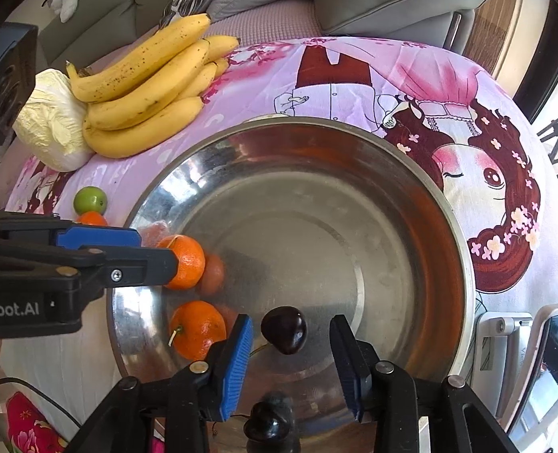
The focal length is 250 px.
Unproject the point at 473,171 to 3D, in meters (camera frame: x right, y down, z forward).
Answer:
(0.157, -0.051, 0.151)

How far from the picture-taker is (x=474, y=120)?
171 millimetres

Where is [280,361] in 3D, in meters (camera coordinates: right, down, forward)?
(0.000, 0.082, 0.136)

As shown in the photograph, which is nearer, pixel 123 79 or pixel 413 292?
pixel 413 292

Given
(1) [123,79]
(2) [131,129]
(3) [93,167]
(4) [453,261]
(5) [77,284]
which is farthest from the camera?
(3) [93,167]

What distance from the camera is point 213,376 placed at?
6.9 centimetres

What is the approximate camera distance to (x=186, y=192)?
0.599ft

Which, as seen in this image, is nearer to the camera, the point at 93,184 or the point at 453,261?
the point at 453,261

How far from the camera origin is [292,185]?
18.0 centimetres

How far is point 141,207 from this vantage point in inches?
6.55

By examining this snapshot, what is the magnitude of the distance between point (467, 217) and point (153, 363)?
9.80 inches

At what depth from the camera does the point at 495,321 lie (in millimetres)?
106

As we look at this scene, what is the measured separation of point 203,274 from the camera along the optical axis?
0.169m

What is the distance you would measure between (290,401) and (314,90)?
270 mm

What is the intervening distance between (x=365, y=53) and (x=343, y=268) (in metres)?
0.280

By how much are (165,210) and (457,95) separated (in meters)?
0.312

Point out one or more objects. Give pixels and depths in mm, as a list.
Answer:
- dark cherry (284, 329): 124 mm

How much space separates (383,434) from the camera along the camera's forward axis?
1.56 inches
